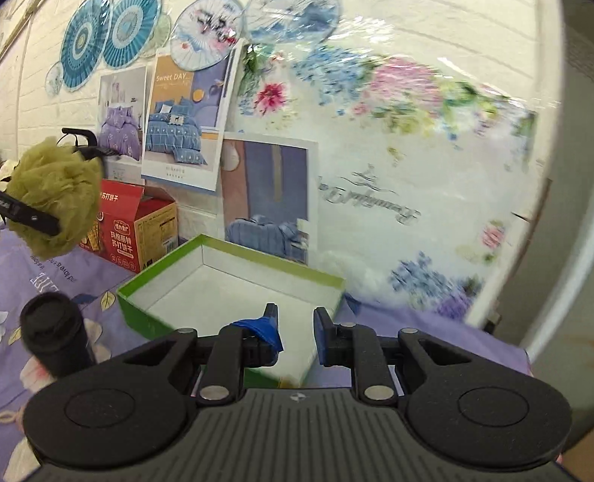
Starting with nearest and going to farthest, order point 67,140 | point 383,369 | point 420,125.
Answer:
point 383,369 < point 420,125 < point 67,140

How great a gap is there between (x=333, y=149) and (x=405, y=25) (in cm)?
23.2

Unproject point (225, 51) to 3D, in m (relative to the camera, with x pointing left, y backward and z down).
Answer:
(0.122, -0.392, -0.326)

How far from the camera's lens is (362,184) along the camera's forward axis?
1.332ft

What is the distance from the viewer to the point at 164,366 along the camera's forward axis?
6.3 cm

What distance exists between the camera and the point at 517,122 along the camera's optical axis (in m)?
0.286

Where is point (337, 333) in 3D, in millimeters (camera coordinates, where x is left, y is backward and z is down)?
(-15, -100, 35)

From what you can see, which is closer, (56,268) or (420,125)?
(420,125)

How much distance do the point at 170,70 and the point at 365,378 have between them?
58.0cm

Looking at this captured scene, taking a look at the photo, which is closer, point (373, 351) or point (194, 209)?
point (373, 351)

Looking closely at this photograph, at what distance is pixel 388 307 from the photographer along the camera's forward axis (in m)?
0.448

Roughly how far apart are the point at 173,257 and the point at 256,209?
0.165 m

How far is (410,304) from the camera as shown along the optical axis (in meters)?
0.436

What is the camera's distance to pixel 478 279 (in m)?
0.390

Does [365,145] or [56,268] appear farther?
[56,268]

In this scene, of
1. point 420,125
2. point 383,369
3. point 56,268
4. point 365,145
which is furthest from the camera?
point 56,268

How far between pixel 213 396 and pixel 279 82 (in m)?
0.436

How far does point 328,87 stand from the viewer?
367 mm

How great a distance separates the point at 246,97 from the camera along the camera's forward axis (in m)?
0.416

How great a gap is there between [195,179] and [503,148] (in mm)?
506

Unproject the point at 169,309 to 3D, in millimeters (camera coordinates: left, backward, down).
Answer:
(204, -410, 110)

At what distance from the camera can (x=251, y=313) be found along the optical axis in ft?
1.431

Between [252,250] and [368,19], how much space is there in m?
0.425
